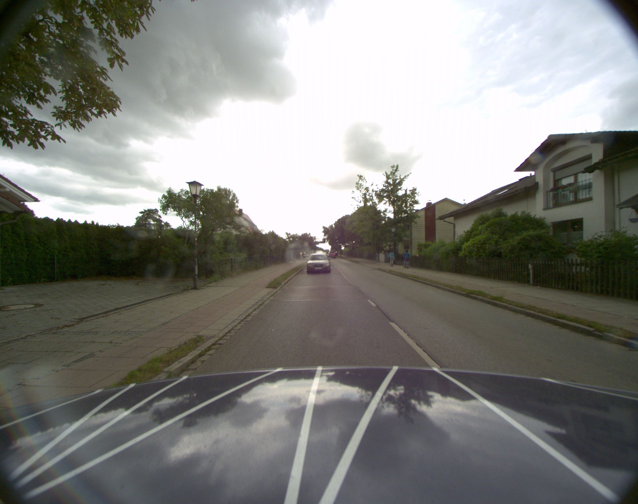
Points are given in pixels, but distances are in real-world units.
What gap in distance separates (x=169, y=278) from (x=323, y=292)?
8.43 m

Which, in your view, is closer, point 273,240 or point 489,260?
point 489,260

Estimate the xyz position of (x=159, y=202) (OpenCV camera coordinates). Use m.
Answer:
(-8.63, -2.79, 12.05)

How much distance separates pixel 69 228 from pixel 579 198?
2380 centimetres

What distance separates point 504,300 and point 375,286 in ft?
16.0

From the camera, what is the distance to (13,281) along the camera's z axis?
8.25 meters

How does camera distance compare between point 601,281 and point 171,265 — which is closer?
point 601,281

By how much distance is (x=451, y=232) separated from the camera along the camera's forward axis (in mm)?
31170

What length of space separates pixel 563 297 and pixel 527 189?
8527mm

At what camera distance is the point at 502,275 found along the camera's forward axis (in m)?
9.79

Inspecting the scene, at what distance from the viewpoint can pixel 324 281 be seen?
12446 millimetres

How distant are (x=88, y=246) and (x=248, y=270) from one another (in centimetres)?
815

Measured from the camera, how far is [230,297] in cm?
835

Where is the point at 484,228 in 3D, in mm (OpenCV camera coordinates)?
(8855, -1397, 12064)

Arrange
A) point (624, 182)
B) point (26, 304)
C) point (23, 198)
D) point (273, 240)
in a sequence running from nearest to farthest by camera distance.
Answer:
point (26, 304) < point (624, 182) < point (23, 198) < point (273, 240)

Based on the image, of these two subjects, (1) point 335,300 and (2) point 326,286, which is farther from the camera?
(2) point 326,286

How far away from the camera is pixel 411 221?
3182 cm

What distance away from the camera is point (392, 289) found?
957 centimetres

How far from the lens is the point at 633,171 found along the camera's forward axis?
28.7ft

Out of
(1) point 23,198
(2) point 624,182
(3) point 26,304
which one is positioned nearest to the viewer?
(3) point 26,304

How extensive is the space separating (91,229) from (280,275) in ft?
33.1

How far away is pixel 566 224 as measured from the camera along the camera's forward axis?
11.1 meters

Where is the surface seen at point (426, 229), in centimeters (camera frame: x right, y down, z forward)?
(1491, -350, 3128)
